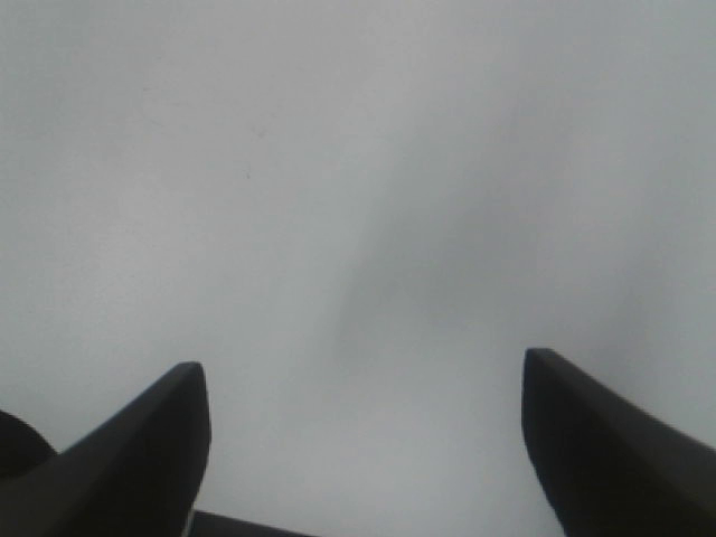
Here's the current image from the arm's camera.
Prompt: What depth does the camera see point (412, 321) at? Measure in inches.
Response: About 11.4 inches

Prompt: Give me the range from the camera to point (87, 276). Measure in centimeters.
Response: About 27.1 centimeters

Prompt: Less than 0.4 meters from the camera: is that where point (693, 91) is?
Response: Yes

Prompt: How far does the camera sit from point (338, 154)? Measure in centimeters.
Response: About 28.5 centimeters

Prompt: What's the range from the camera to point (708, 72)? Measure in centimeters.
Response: About 31.0 centimeters

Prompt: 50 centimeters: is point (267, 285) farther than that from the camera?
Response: No

